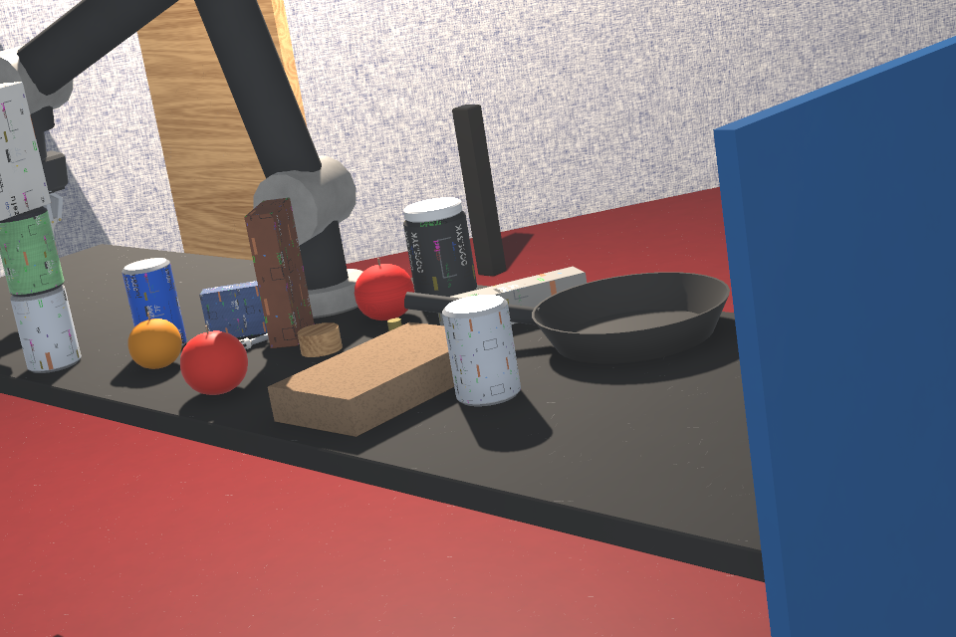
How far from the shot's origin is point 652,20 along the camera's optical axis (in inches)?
209.79

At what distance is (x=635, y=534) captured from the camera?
4.700 feet

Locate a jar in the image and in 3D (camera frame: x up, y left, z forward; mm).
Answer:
[439,247], at (97, 52, 2180)

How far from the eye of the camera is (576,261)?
4.87m

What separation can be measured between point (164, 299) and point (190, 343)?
0.778ft

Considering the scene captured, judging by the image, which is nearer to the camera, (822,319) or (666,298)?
(822,319)

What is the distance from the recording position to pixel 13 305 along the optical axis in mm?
2172

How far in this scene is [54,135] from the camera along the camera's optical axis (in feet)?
16.36

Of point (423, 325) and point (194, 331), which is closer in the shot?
point (423, 325)

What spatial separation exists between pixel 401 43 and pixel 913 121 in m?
3.89

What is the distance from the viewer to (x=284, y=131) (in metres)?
2.21

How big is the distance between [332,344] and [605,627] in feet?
2.73

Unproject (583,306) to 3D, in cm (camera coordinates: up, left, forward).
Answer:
(1.6, -13.3, 202.1)

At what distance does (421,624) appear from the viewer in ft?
8.97

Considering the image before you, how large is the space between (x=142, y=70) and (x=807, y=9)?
7.316ft

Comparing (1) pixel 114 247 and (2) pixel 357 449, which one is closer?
(2) pixel 357 449

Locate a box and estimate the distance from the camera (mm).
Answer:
[366, 382], 1789 mm

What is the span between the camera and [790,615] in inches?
52.11

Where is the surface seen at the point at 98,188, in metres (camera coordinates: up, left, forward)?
(0.411, 1.202, 5.056)
